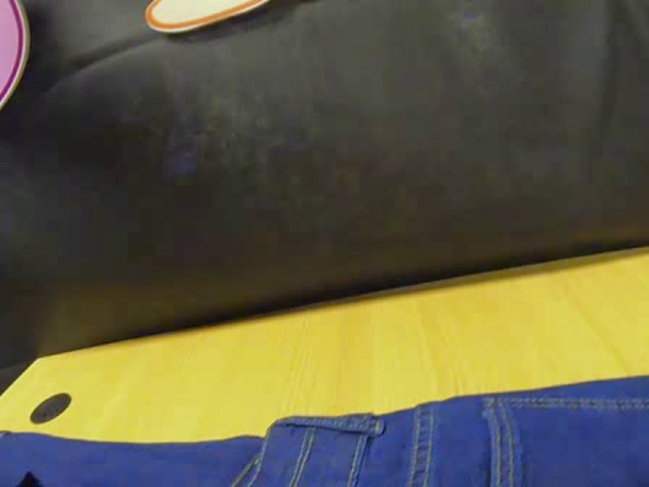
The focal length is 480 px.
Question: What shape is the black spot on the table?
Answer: The black spot looks round, like an oval from this angle.

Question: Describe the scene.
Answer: A blue denim garment lies on a yellowish wood-grain table with a small dark disc set in its surface. Behind the table is a large black cloth-like backdrop, with parts of a purple shape and an orange-rimmed white shape showing at the top.

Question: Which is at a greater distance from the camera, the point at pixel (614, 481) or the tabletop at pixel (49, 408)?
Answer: tabletop

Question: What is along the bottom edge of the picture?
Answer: It is a piece of blue denim clothing that looks like jeans.

